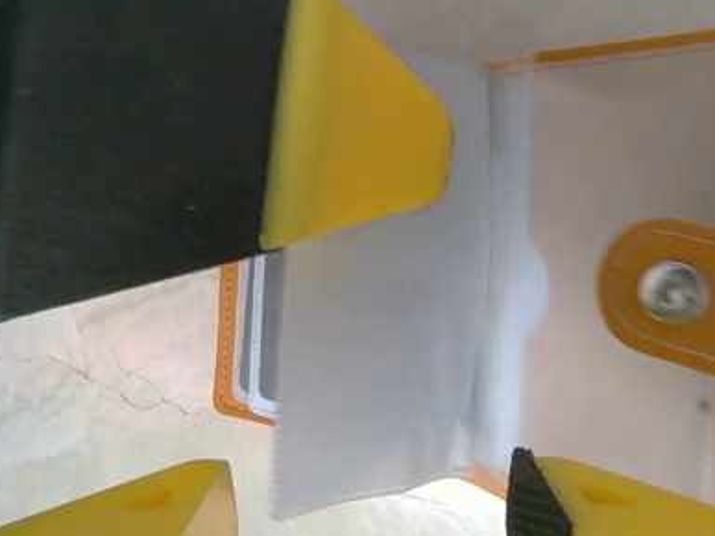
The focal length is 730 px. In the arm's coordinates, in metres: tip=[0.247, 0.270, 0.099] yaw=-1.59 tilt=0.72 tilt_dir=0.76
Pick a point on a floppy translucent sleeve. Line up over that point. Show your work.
Floppy translucent sleeve: at (372, 331)
Spot straight below the gripper: (573, 380)
Error right in the picture ≈ -0.029 m
Error up in the picture ≈ 0.014 m
Picture right, in the arm's axes = (cos(yaw), sin(yaw)) = (cos(-1.59), sin(-1.59)) = (-0.019, -1.000)
Picture up, in the arm's axes = (-sin(yaw), cos(yaw)) = (1.000, -0.019)
Move = error right × picture right + error up × picture up = -0.029 × (-0.019, -1.000) + 0.014 × (1.000, -0.019) = (0.015, 0.029) m
Target = tip + move = (0.247, 0.270) + (0.015, 0.029) = (0.262, 0.299) m
Length of the move = √(0.015² + 0.029²) = 0.033 m
Lined up to begin with (within 0.02 m)? 0.033 ≥ 0.02, so no
